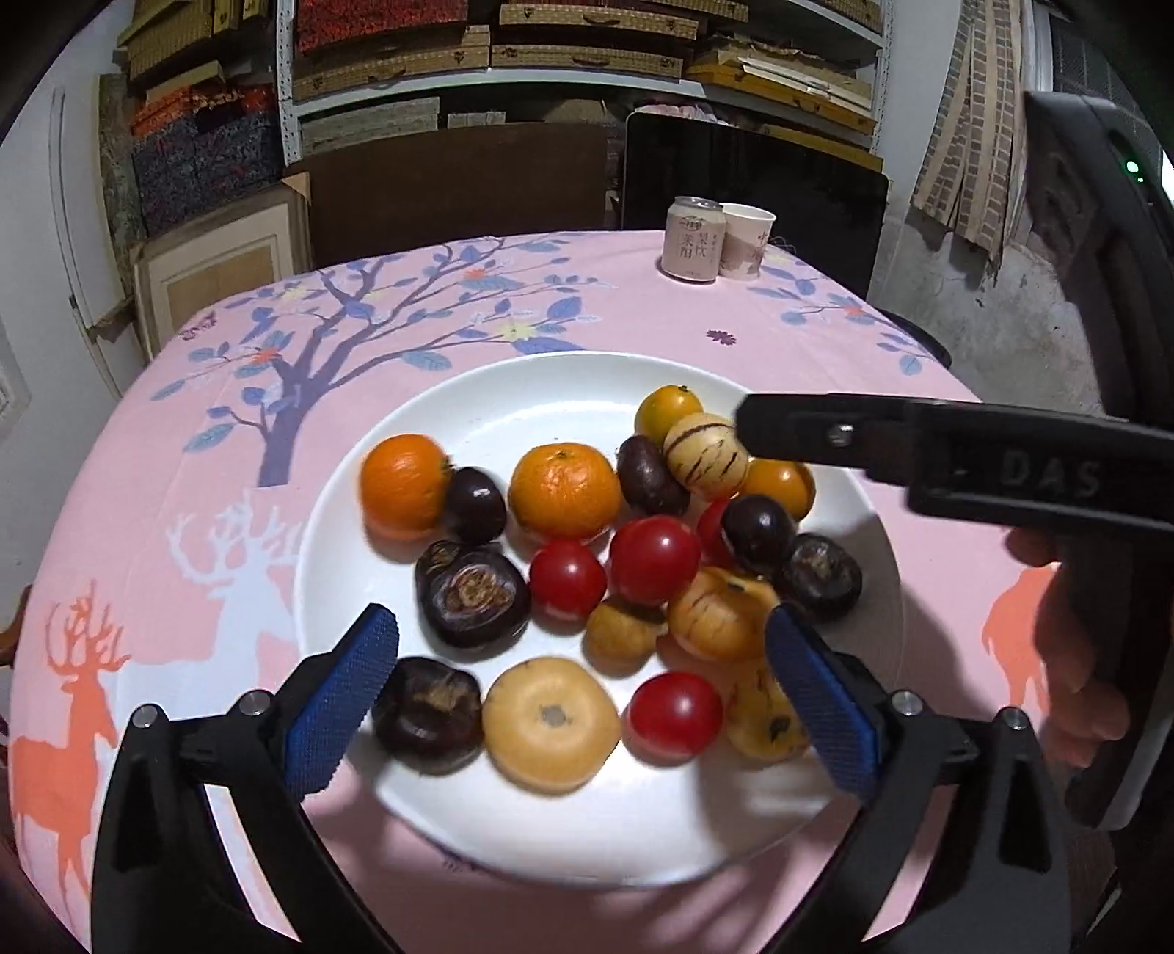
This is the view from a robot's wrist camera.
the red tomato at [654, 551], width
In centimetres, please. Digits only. 3.0
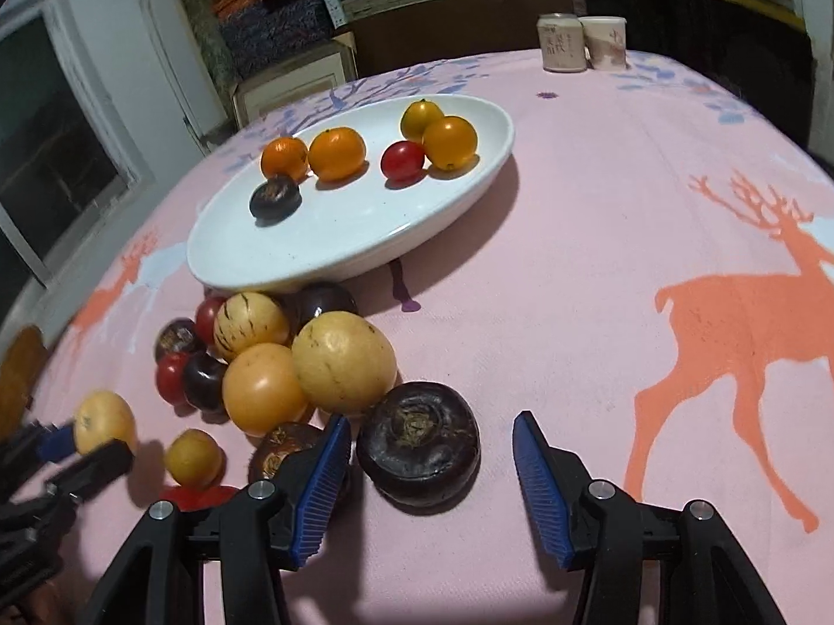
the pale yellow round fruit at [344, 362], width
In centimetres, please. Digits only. 3.6
